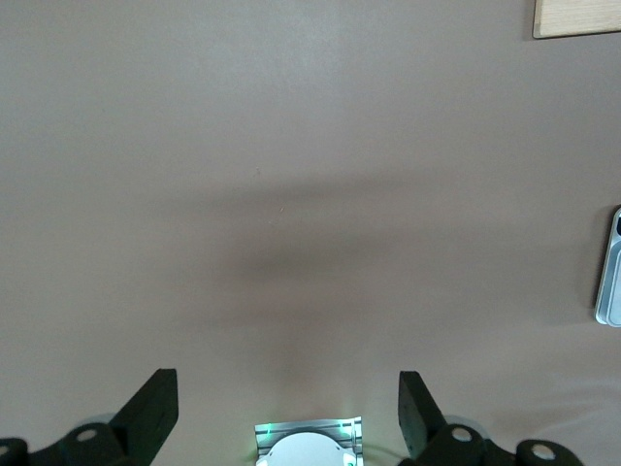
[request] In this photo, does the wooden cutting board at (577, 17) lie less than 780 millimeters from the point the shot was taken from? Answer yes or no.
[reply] yes
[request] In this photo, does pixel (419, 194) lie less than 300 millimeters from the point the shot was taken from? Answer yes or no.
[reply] no
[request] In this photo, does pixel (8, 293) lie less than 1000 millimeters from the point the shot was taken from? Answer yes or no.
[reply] yes
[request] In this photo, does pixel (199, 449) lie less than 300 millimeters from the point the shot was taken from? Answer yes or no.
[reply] no
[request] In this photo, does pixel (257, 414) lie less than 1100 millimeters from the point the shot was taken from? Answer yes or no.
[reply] yes
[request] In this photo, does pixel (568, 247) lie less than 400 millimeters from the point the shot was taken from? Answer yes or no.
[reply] no
